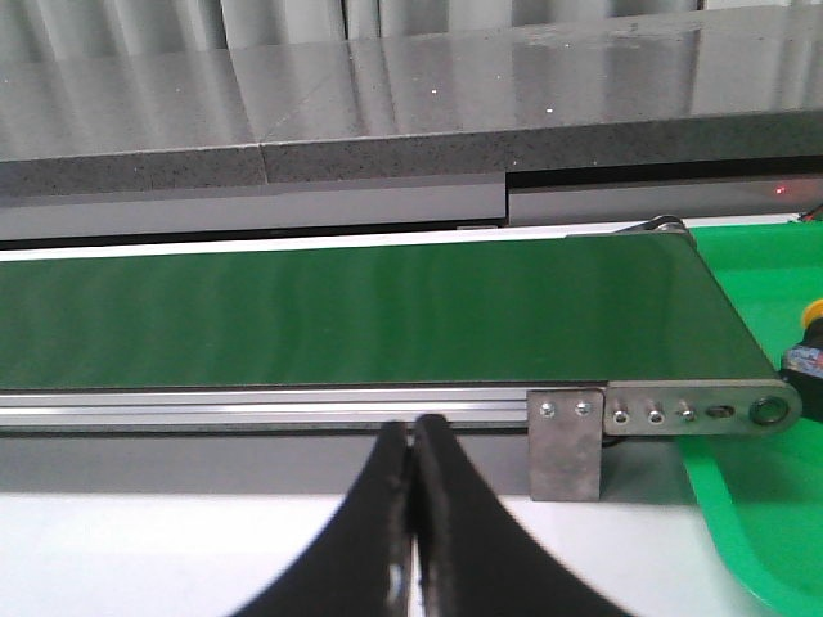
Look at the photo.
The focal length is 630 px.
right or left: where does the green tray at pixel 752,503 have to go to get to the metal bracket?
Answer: left
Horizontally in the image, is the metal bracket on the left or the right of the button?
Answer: left
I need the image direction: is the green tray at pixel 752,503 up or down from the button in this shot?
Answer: down
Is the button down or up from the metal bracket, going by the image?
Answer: up
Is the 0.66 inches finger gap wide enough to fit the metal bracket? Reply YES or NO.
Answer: NO
